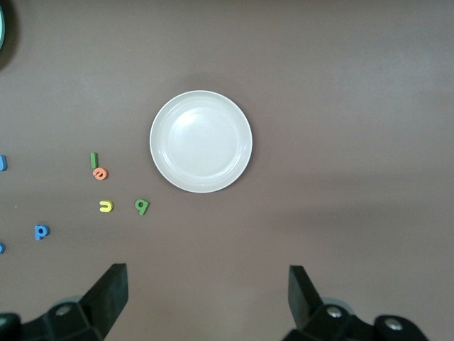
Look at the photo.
Test: the beige plate width greater than 8 cm? (yes/no)
Answer: yes
What's the camera's distance to the beige plate?
Answer: approx. 55.2 cm
